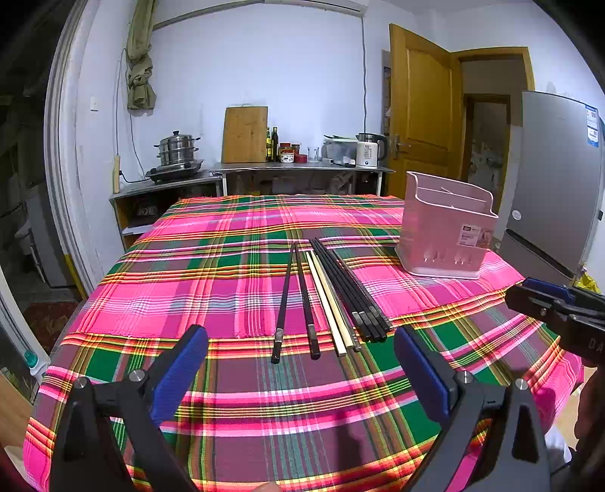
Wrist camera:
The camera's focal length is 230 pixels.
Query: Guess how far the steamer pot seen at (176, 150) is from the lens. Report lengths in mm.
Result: Approximately 1164mm
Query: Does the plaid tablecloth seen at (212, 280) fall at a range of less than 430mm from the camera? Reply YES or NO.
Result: YES
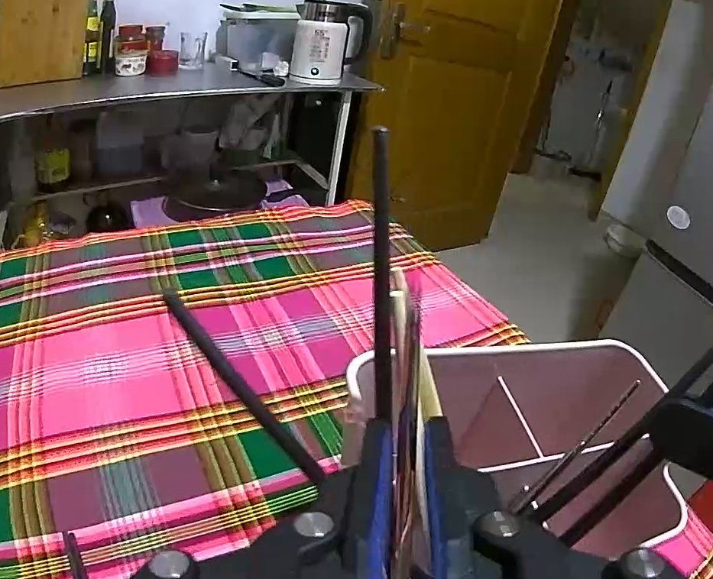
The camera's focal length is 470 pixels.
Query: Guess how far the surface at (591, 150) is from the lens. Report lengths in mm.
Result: Approximately 3477mm
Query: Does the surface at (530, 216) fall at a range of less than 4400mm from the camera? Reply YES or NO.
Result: YES
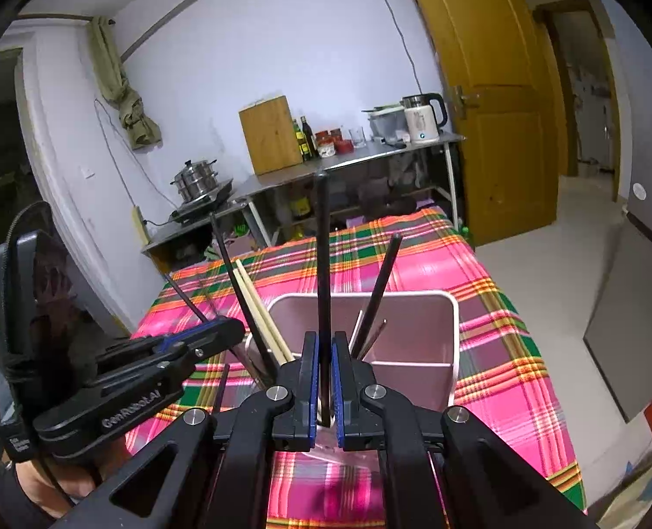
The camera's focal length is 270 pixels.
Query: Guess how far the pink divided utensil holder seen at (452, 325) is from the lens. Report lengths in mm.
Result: Approximately 154mm
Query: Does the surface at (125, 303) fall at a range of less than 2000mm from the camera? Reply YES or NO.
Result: YES
